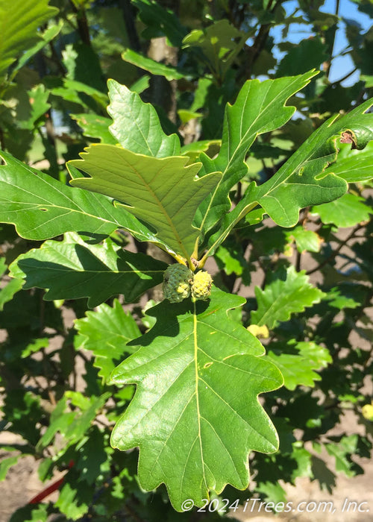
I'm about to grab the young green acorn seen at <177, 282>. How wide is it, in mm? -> 15
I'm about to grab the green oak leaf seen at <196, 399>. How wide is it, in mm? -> 74
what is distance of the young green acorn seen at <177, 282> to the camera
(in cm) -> 35.8
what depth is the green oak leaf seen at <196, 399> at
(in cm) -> 33.4
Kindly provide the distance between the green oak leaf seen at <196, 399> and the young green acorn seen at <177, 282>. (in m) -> 0.061
